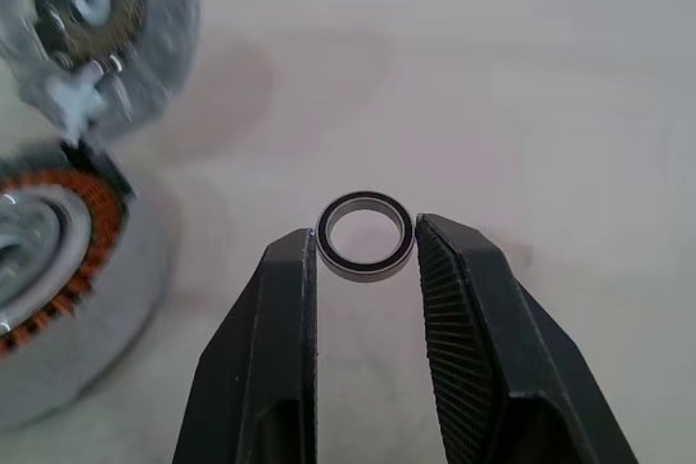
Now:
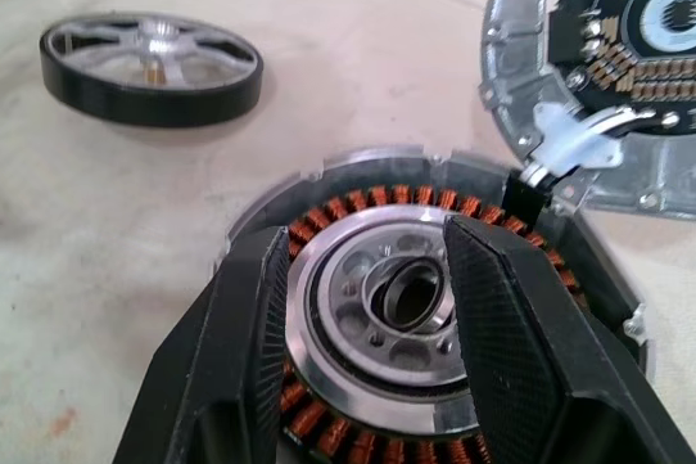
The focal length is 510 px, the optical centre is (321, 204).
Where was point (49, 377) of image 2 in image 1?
out of view
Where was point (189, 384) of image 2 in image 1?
on the gripper
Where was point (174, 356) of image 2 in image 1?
on the gripper
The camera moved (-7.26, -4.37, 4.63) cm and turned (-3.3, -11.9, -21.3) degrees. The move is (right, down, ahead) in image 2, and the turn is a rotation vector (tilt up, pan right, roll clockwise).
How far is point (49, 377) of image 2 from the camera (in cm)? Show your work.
Match in image 1: out of view, so can't triangulate
Depth ≈ 12.4 cm
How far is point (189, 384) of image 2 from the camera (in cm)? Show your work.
Match in image 1: it moves with the camera, so can't triangulate
Depth ≈ 6.1 cm
